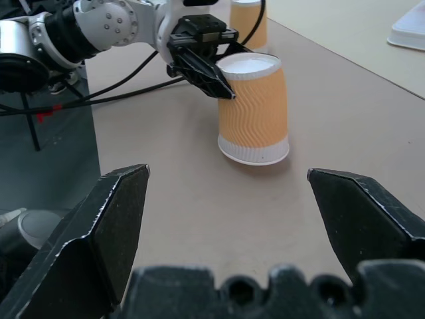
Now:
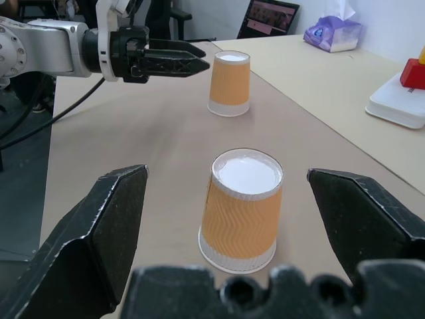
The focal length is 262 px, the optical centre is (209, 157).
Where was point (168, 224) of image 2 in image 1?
[202, 152]
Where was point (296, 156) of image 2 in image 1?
[317, 89]
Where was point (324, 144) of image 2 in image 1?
[344, 76]
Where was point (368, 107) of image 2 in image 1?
[391, 38]
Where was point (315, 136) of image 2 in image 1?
[335, 70]
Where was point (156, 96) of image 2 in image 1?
hidden
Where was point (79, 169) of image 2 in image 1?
[118, 117]
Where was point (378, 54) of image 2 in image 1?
out of view
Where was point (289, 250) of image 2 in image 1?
[313, 164]
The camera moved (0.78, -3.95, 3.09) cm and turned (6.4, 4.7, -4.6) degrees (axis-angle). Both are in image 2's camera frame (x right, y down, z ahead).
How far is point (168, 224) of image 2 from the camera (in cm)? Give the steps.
Match in image 1: (202, 152)
Lens distortion: small
Without the rotation = (202, 152) rotated by (-6.4, -4.7, 4.6) degrees = (180, 180)
Shift in y = 180 − 224 = -44 px
Pixels from centre = 180 − 157 = 23 px
Depth = (focal length × move down − pixels from centre × move ahead) / shift = (262 × (-3.95) − 23 × 3.09) / (-44) = (-1034.9 − 71.07) / (-44) = -1105.97 / (-44) = 25.1 cm
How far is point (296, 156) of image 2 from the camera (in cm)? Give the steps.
Match in image 1: (317, 89)
Lens distortion: small
Without the rotation = (317, 89) rotated by (-6.4, -4.7, 4.6) degrees = (294, 129)
Shift in y = 129 − 156 = -27 px
Pixels from centre = 129 − 157 = -28 px
Depth = (focal length × move down − pixels from centre × move ahead) / shift = (262 × (-3.95) − (-28) × 3.09) / (-27) = (-1034.9 − (-86.52)) / (-27) = -948.38 / (-27) = 35.1 cm
